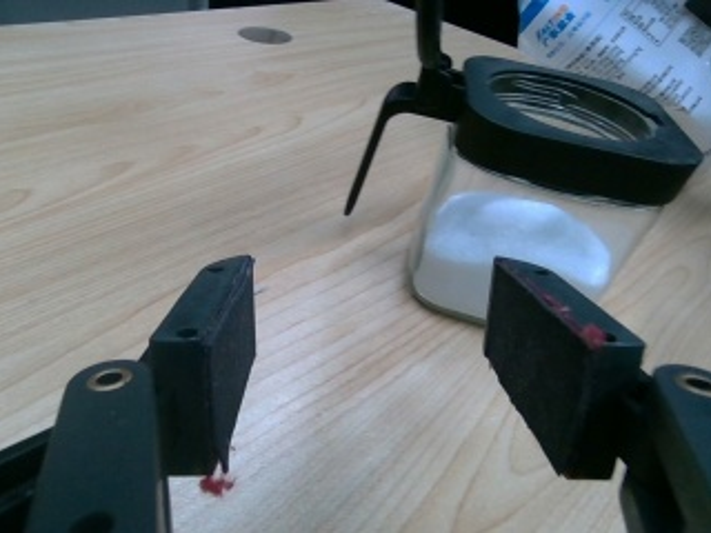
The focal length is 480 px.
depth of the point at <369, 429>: 0.153m
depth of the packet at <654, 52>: 0.267m
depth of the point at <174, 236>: 0.206m
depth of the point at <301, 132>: 0.301m
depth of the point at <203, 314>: 0.076m
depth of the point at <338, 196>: 0.252m
